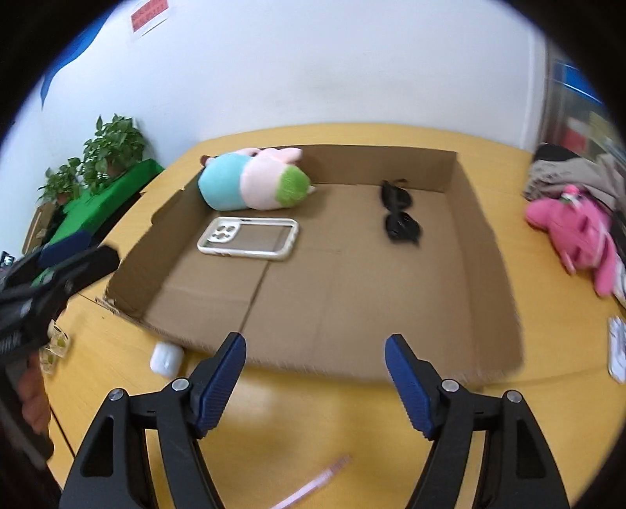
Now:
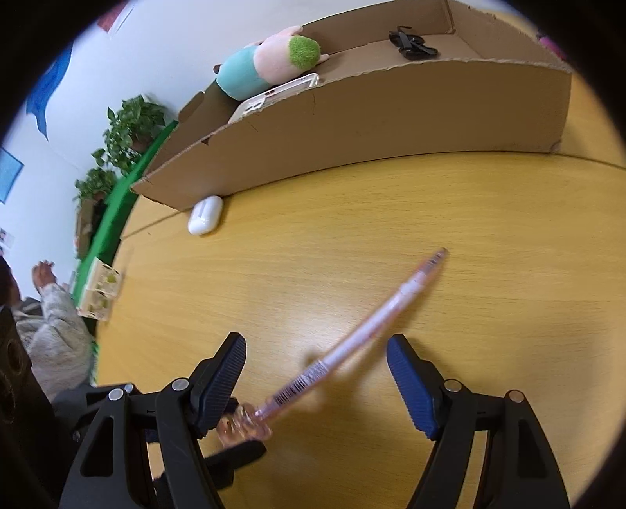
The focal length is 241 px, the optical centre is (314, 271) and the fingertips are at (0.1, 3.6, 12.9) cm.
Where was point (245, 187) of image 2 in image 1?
[206, 352]
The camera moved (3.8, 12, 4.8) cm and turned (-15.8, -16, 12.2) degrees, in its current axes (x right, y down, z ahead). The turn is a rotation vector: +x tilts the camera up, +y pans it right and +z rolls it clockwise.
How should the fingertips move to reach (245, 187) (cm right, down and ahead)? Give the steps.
Match in image 1: (206, 352)
Lens distortion: too large to triangulate
Estimated depth ≈ 22.5 cm
Right of the camera ≈ -7.0 cm
Down from the camera ≈ -8.4 cm
From the fingertips = (right, down, depth) - fingertips = (-7.0, -8.4, 22.5) - (0.1, 3.6, 12.9) = (-7.1, -12.0, 9.6) cm
Between the fingers? no
